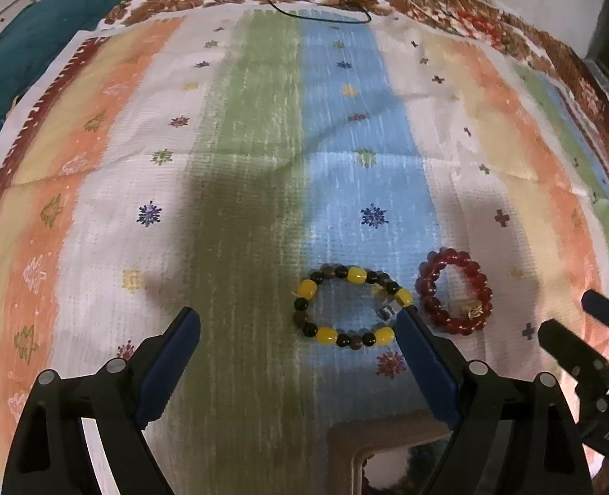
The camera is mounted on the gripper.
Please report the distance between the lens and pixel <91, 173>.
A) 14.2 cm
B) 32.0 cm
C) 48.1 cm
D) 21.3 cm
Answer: D
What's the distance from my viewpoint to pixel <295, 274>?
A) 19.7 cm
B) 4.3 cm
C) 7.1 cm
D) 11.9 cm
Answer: A
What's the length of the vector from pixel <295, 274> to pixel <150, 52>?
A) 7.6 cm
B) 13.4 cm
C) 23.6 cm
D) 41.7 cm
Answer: D
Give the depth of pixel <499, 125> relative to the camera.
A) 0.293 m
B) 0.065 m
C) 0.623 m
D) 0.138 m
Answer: A
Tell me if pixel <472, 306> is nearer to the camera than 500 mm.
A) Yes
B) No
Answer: A
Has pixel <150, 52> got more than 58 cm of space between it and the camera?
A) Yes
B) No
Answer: B
